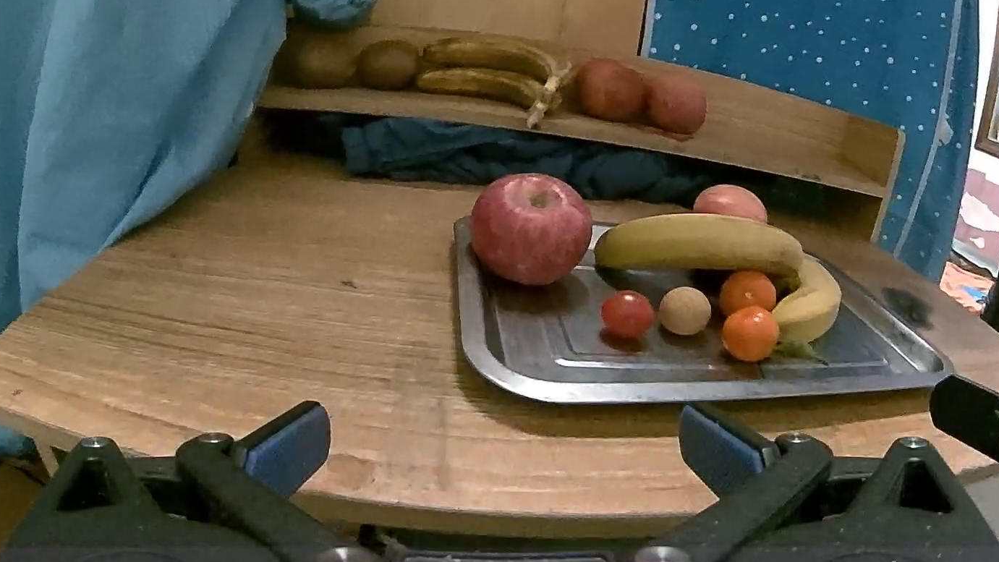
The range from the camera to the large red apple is 10.8 inches.
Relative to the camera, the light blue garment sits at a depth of 8.8 inches.
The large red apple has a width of 2.5 inches.
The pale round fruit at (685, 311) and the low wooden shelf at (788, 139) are 16.9 inches apart.
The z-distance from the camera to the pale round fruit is 10.5 inches.
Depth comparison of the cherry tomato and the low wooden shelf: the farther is the low wooden shelf.
